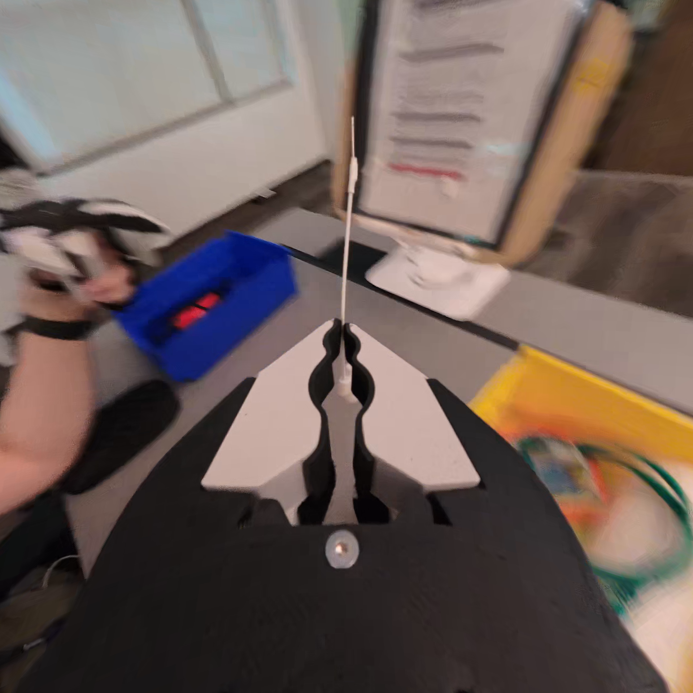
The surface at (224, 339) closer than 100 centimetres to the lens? Yes
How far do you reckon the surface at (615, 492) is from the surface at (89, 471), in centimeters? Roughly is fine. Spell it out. Sixty-three centimetres
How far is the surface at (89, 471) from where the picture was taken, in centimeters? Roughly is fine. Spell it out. Forty-one centimetres
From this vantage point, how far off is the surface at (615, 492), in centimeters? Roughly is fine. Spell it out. Twenty-six centimetres
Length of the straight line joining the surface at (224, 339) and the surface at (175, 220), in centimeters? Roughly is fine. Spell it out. Two hundred seventy-one centimetres
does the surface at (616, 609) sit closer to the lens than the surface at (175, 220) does Yes
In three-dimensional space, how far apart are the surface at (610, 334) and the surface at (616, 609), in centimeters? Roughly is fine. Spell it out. Thirty-five centimetres
